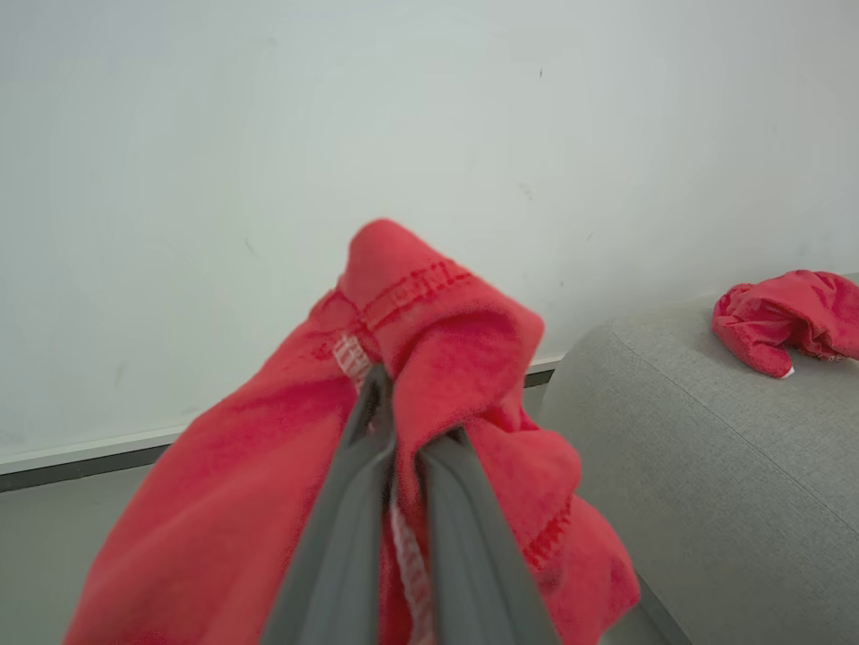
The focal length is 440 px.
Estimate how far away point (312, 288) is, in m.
0.657
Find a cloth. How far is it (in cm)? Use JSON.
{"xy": [804, 310], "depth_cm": 43.1}
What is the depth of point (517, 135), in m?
0.628
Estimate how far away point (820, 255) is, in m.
1.073
